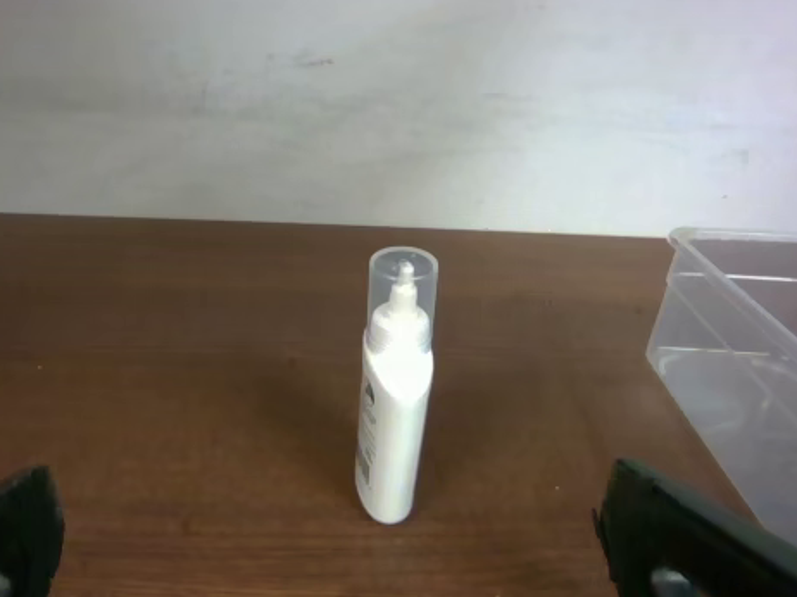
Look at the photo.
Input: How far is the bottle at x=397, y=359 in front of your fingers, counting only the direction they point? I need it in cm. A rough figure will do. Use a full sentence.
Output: The along-axis distance from the fingertips to the bottle at x=397, y=359 works out to 14 centimeters.
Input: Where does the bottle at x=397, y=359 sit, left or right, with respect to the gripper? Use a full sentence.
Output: To line up with the bottle at x=397, y=359, the gripper must shift right.
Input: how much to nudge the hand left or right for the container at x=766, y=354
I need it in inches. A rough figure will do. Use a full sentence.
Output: Lining my fingers up with the container at x=766, y=354 takes a sideways move of 9 inches right.
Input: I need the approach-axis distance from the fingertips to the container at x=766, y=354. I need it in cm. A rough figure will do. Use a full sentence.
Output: The remaining forward travel before the fingers are even with the container at x=766, y=354 is 18 centimeters.
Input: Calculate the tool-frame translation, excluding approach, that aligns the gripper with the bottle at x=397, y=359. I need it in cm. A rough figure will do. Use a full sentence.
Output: The sideways and vertical offset from the gripper's axis to the bottle at x=397, y=359 is 3 centimeters right and 6 centimeters down.
